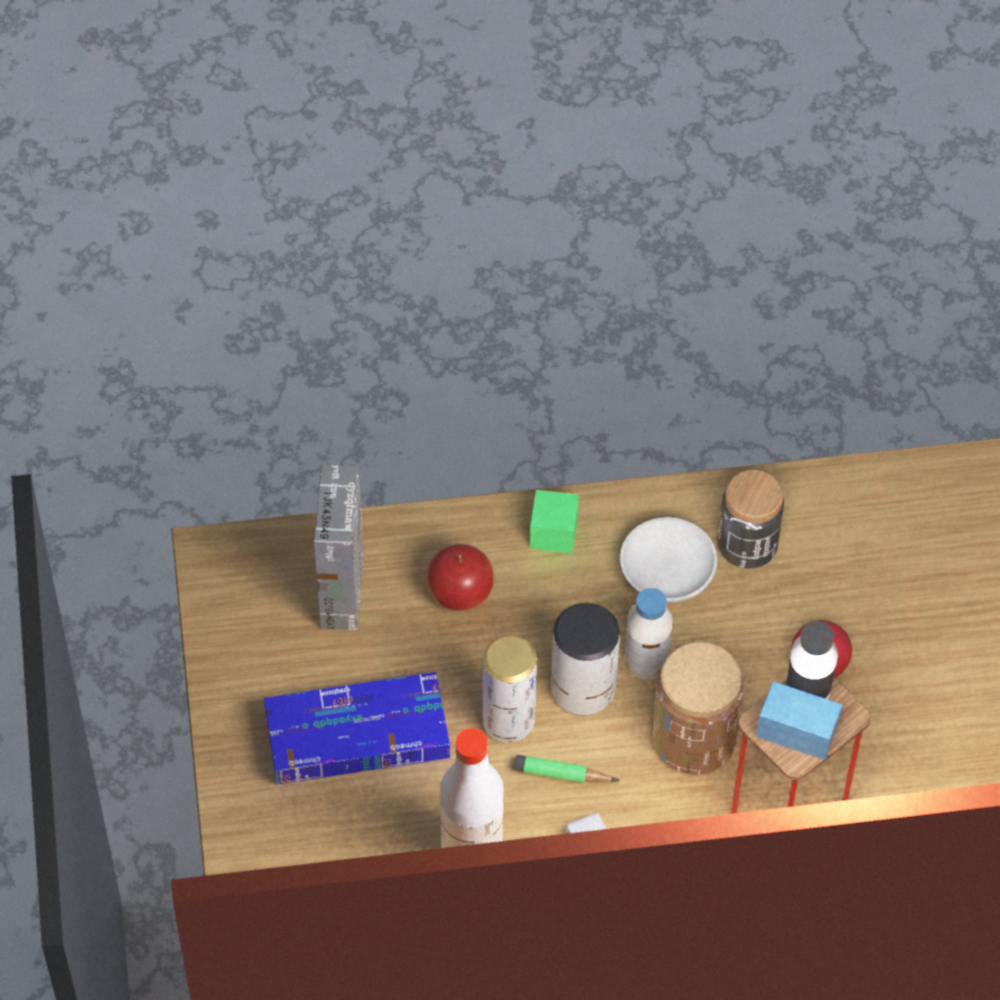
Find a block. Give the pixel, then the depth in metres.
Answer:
(799, 720), 3.107 metres

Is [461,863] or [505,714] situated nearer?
[461,863]

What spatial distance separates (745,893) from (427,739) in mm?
625

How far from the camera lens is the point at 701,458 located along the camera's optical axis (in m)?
4.630

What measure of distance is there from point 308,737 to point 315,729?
0.037 feet

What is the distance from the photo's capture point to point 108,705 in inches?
174.02

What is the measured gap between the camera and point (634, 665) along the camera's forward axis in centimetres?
338.9

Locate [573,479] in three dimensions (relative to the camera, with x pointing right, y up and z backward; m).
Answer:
(0.101, 0.028, -4.611)

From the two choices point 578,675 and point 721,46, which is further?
point 721,46

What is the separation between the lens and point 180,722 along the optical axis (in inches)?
173.52

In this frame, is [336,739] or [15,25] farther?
[15,25]

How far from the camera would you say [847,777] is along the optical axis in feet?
10.698

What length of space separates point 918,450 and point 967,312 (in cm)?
124.9

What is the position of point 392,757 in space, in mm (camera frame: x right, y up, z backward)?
(-107, -257, -3332)

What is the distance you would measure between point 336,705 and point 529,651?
8.57 inches

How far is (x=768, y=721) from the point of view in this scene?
3113 millimetres

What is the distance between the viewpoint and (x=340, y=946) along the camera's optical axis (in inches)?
108.68

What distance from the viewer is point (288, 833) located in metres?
3.311
